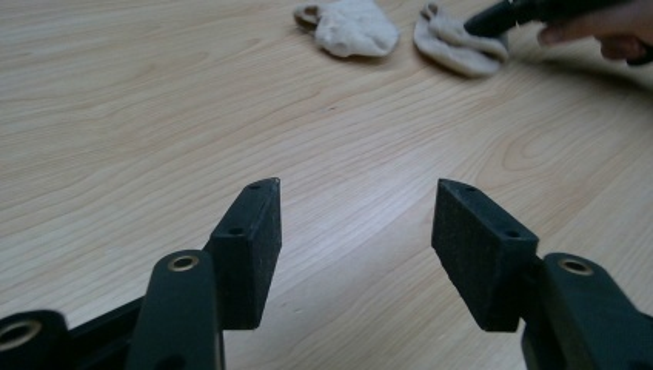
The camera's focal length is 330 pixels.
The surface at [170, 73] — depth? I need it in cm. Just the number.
25.3
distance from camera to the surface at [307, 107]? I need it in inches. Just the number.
9.4
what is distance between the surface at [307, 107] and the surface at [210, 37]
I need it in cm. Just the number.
12.6
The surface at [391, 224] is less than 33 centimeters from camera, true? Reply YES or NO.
YES
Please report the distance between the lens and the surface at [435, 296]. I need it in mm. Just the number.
155
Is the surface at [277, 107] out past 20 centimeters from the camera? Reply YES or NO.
YES
